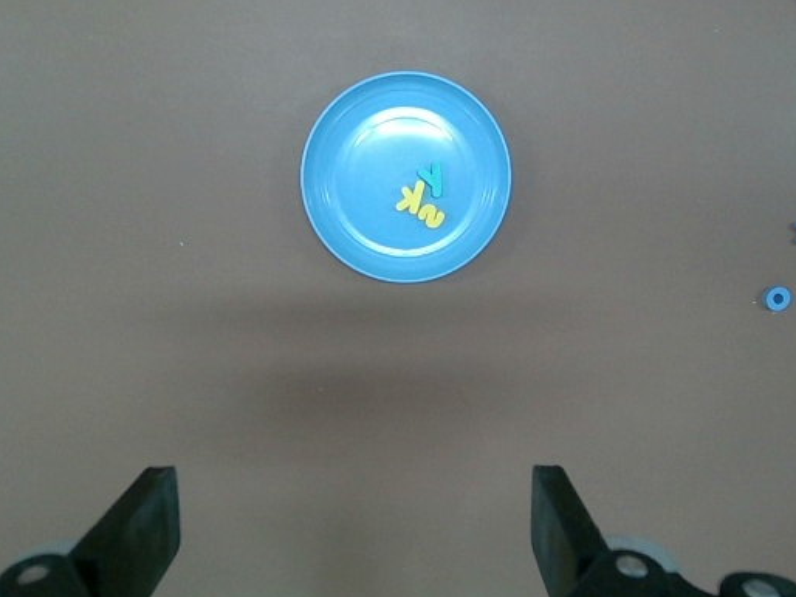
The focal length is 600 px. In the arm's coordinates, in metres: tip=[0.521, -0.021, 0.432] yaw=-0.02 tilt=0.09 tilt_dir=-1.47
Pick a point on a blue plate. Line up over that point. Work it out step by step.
Blue plate: at (406, 167)
Going straight down, the gripper lands at: (379, 237)
Error right in the image ≈ 0.028 m
Error up in the image ≈ 0.067 m
Image right, in the arm's axes = (cos(yaw), sin(yaw)) = (cos(-0.02), sin(-0.02)) = (1.000, -0.020)
Image up, in the arm's axes = (-sin(yaw), cos(yaw)) = (0.020, 1.000)
Move = error right × image right + error up × image up = 0.028 × (1.000, -0.020) + 0.067 × (0.020, 1.000) = (0.029, 0.066) m
Goal = tip + move = (0.521, -0.021) + (0.029, 0.066) = (0.550, 0.045) m
Length of the move = √(0.029² + 0.066²) = 0.072 m
Lined up already (within 0.02 m)? 0.072 ≥ 0.02, so no
